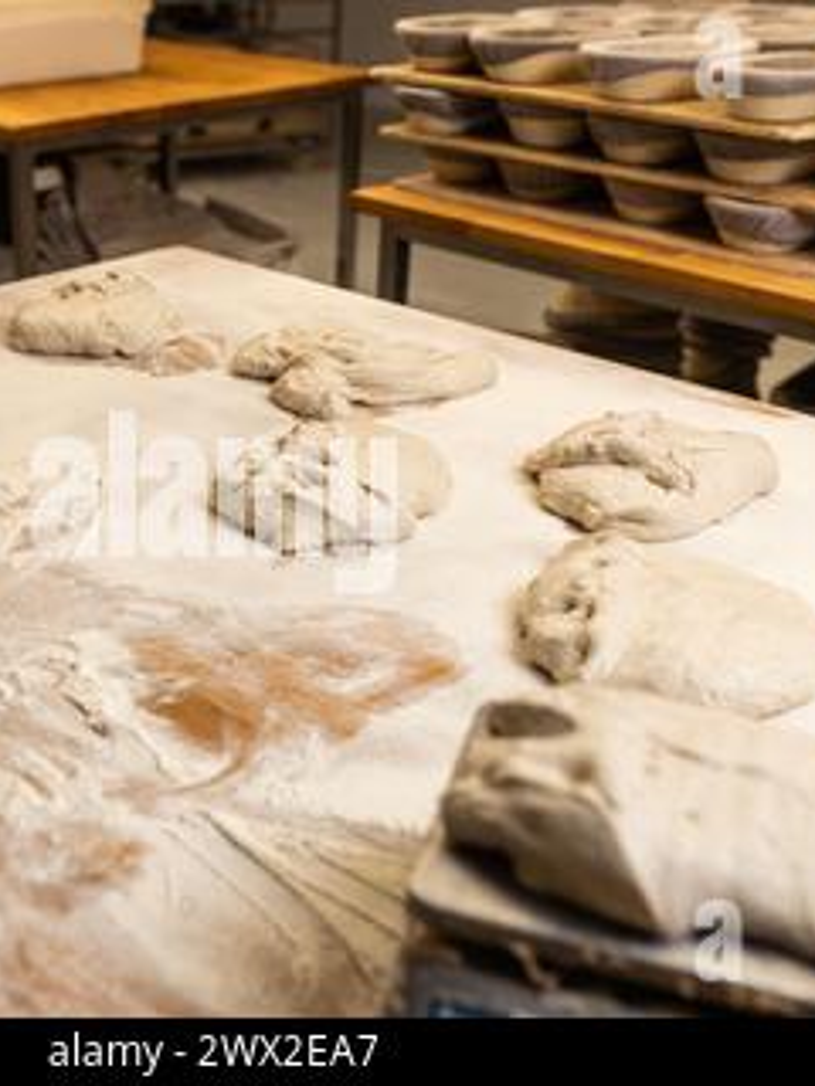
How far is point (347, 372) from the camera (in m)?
1.904
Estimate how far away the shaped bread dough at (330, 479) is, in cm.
158.7
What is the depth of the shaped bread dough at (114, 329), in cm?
204.9
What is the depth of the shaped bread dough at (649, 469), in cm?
160.4
